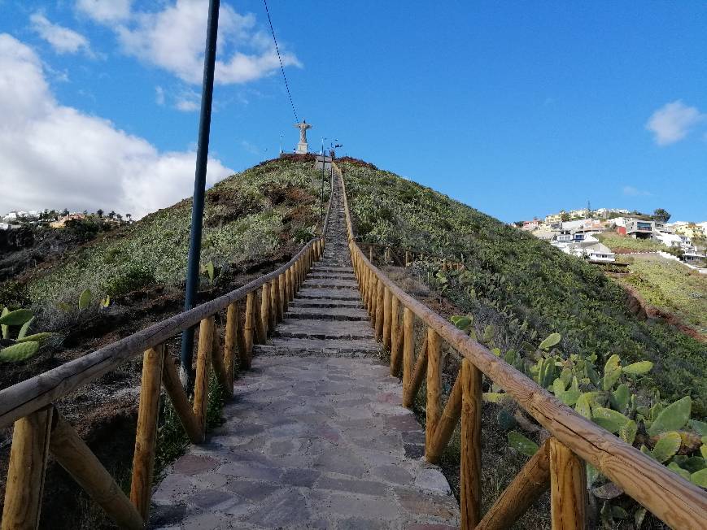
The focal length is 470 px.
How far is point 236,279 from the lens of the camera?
11708 mm

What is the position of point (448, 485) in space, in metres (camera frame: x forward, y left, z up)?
(3.22, -0.65, -1.51)

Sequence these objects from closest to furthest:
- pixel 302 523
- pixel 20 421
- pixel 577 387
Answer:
pixel 20 421
pixel 302 523
pixel 577 387

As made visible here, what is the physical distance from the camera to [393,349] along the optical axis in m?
5.66

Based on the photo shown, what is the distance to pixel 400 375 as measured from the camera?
5.75 metres

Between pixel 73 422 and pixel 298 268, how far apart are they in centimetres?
762

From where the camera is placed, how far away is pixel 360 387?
529 centimetres

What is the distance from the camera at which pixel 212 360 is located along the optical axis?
4.41 metres

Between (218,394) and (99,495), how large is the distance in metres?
2.38

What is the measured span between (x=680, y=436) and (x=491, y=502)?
4.71 feet

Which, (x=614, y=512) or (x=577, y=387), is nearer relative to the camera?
(x=614, y=512)

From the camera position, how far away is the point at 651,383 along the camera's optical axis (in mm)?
8787

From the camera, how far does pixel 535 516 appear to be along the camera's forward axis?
9.68 ft

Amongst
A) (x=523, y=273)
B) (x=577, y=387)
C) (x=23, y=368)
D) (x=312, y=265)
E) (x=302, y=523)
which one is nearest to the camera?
(x=302, y=523)

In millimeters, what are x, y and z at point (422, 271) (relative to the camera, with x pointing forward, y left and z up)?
(13916, -2050, -180)

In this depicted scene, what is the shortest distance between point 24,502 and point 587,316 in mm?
15697

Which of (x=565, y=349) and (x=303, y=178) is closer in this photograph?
(x=565, y=349)

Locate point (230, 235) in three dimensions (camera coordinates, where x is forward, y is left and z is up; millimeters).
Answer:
(23634, 6196, 1498)

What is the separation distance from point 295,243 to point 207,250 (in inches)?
166

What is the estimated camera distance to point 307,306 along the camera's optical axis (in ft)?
31.2

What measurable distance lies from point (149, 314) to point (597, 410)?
7.58 meters

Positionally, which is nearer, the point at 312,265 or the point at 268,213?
the point at 312,265

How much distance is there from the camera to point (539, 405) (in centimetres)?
191
